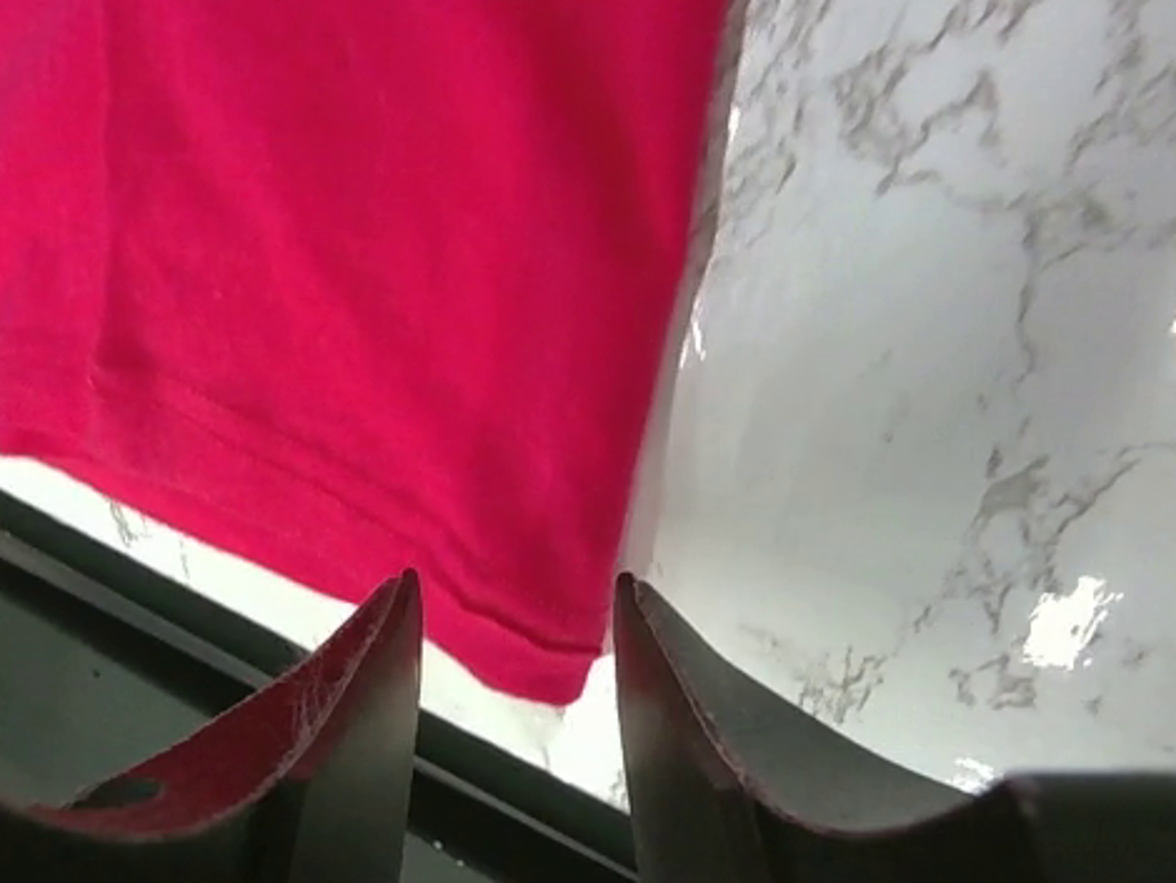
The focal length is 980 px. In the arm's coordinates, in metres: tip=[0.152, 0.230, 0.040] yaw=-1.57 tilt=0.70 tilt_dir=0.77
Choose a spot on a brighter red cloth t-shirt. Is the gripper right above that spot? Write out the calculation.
Brighter red cloth t-shirt: pixel (273, 181)
Where the gripper would land: (592, 535)
Error right in the picture ~ -0.063 m
Error up in the picture ~ 0.056 m
Picture right, in the arm's axes = (cos(yaw), sin(yaw)) = (cos(-1.57), sin(-1.57)) = (0.001, -1.000)
Picture up, in the arm's axes = (-sin(yaw), cos(yaw)) = (1.000, 0.001)
Move = error right * picture right + error up * picture up = -0.063 * (0.001, -1.000) + 0.056 * (1.000, 0.001) = (0.056, 0.063) m
Target = tip + move = (0.152, 0.230) + (0.056, 0.063) = (0.208, 0.293) m
Distance to move = sqrt(0.056**2 + 0.063**2) = 0.084 m
Lined up (within 0.02 m)? 0.084 >= 0.02, so no
